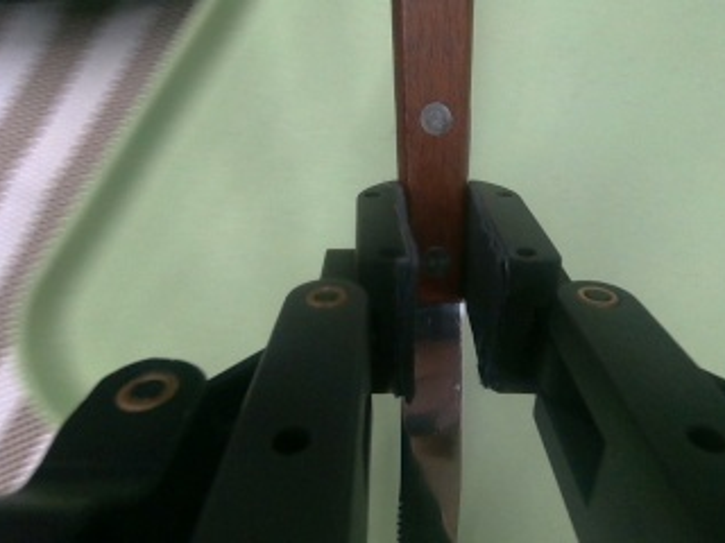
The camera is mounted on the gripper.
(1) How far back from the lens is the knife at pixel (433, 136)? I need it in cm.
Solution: It's roughly 9.4 centimetres from the lens.
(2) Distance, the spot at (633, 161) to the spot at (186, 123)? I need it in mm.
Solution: 134 millimetres or so.
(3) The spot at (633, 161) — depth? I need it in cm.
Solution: Around 14.5 centimetres.
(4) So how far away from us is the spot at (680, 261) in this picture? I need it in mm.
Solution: About 146 millimetres.
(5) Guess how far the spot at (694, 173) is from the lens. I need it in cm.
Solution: The camera is 14.5 centimetres from the spot at (694, 173).
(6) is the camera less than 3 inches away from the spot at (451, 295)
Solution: No
